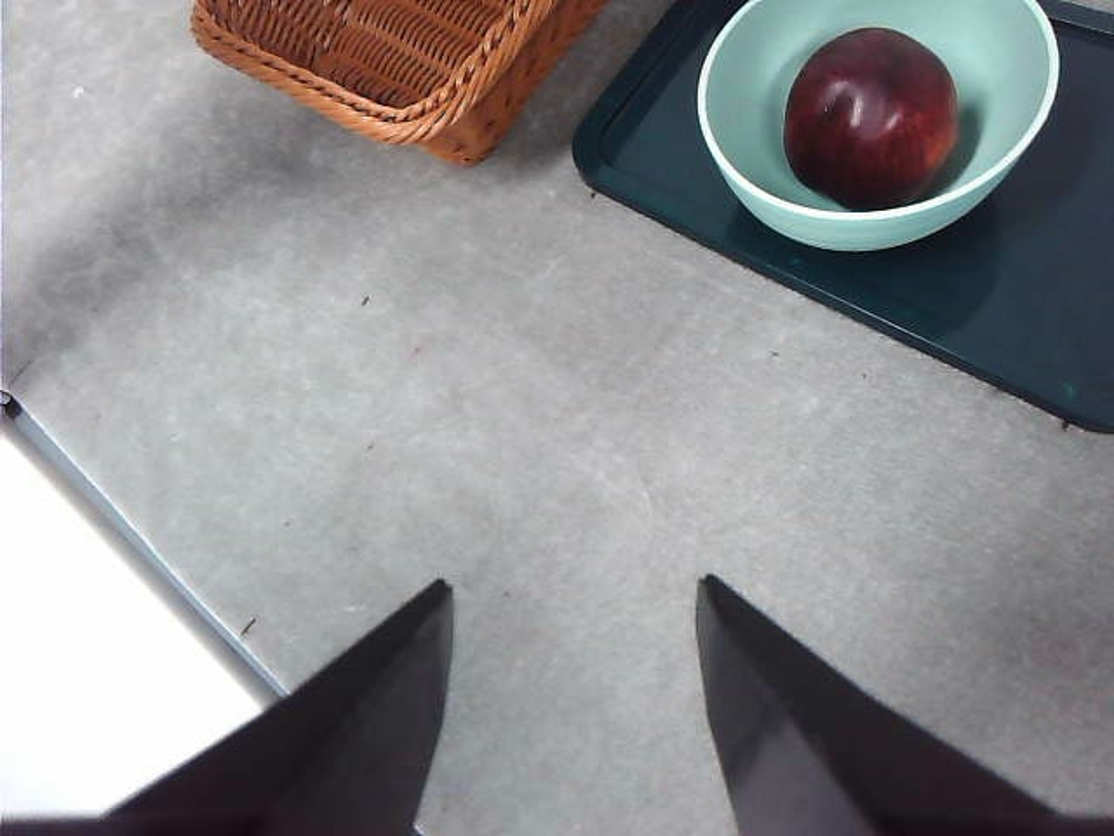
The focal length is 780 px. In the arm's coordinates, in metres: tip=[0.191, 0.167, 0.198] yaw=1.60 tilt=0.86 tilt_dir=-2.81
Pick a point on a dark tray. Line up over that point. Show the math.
Dark tray: pixel (1003, 295)
Where the gripper would land: (734, 706)
Gap right in the image ≈ 0.112 m
Gap up in the image ≈ 0.144 m
Image right, in the arm's axes = (cos(yaw), sin(yaw)) = (cos(1.60), sin(1.60)) = (-0.029, 1.000)
Image up, in the arm's axes = (-sin(yaw), cos(yaw)) = (-1.000, -0.029)
Move = gap right · image right + gap up · image up = 0.112 · (-0.029, 1.000) + 0.144 · (-1.000, -0.029) = (-0.147, 0.108) m
Target = tip + move = (0.191, 0.167) + (-0.147, 0.108) = (0.044, 0.275) m
Distance to move = √((-0.147)² + 0.108²) = 0.182 m
Lined up before moving (within 0.02 m)? 0.182 ≥ 0.02, so no
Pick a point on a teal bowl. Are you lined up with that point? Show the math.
Teal bowl: pixel (996, 44)
Where the gripper would land: (734, 706)
Gap right in the image ≈ 0.120 m
Gap up in the image ≈ 0.223 m
Image right, in the arm's axes = (cos(yaw), sin(yaw)) = (cos(1.60), sin(1.60)) = (-0.029, 1.000)
Image up, in the arm's axes = (-sin(yaw), cos(yaw)) = (-1.000, -0.029)
Move = gap right · image right + gap up · image up = 0.120 · (-0.029, 1.000) + 0.223 · (-1.000, -0.029) = (-0.226, 0.114) m
Target = tip + move = (0.191, 0.167) + (-0.226, 0.114) = (-0.035, 0.281) m
Distance to move = √((-0.226)² + 0.114²) = 0.253 m
Lined up (within 0.02 m)? 0.253 ≥ 0.02, so no
